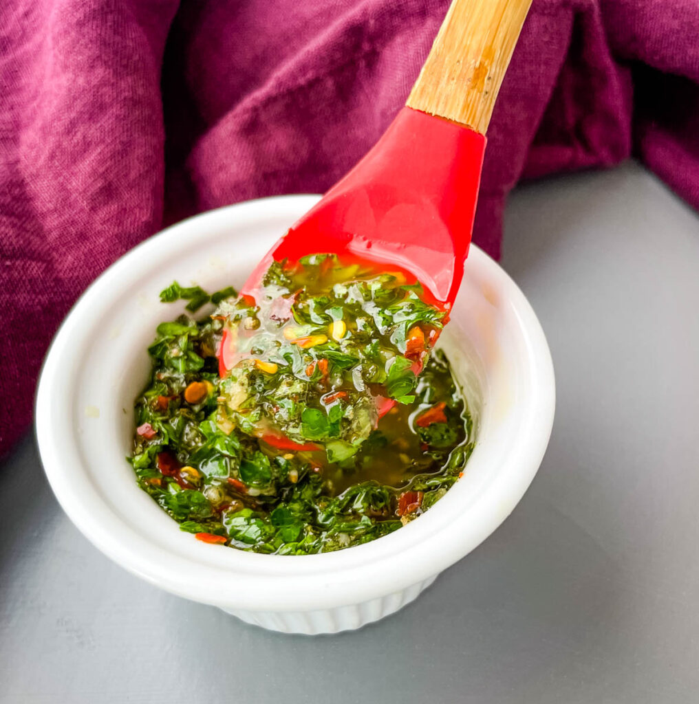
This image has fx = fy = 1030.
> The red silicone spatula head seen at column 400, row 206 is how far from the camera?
The camera is 18.0 centimeters from the red silicone spatula head seen at column 400, row 206.
